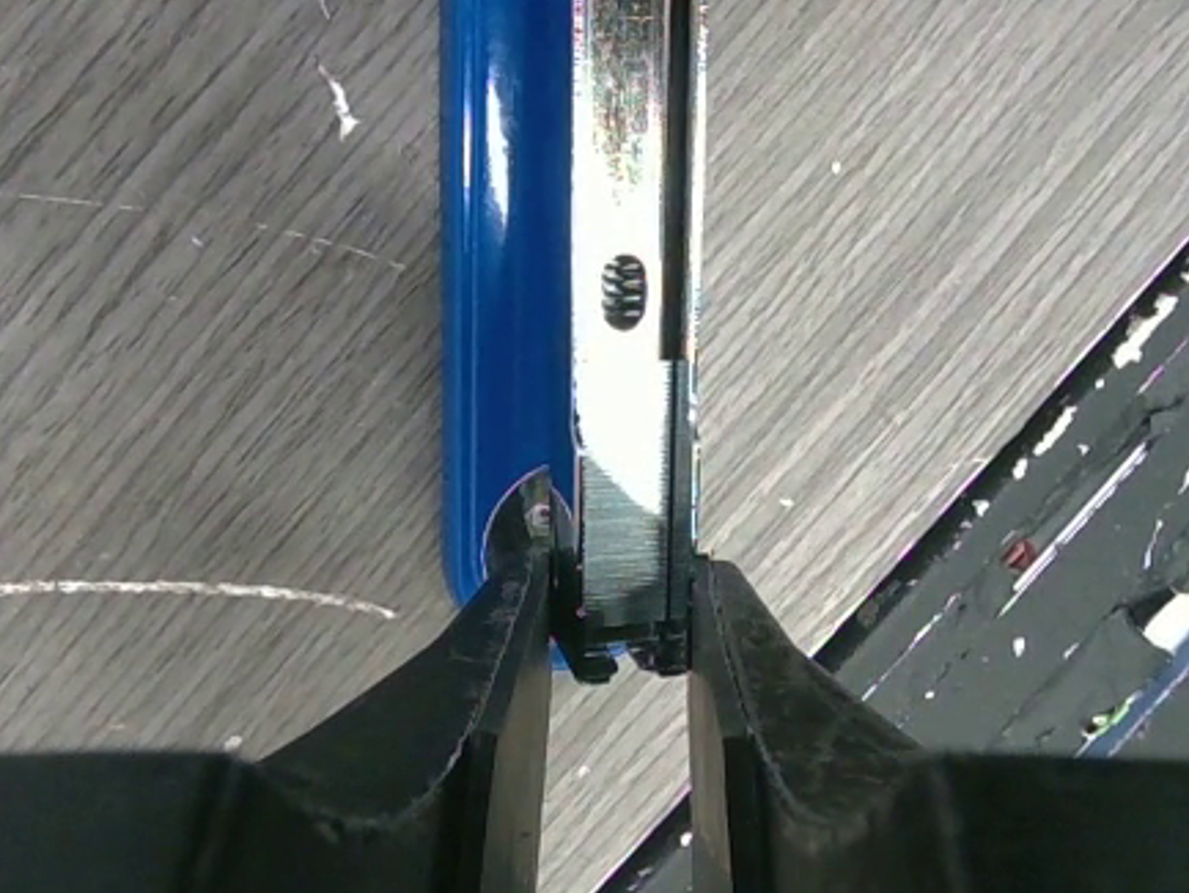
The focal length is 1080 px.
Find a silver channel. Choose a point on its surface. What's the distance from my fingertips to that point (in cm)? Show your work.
Where the fingertips would meet: at (610, 578), depth ≈ 14.9 cm
Silver channel: at (630, 86), depth ≈ 12.2 cm
Forward = object depth - fingertip depth = 12.2 - 14.9 = -2.7 cm
Right of the fingertips ≈ 0.3 cm
Down from the fingertips ≈ -5.9 cm
Straight-line distance = sqrt(forward^2 + right^2 + down^2) = sqrt((-2.7)^2 + 0.3^2 + (-5.9)^2) = 6.5 cm
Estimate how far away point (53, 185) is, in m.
0.132
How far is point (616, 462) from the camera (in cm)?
13.2
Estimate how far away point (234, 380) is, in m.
0.145
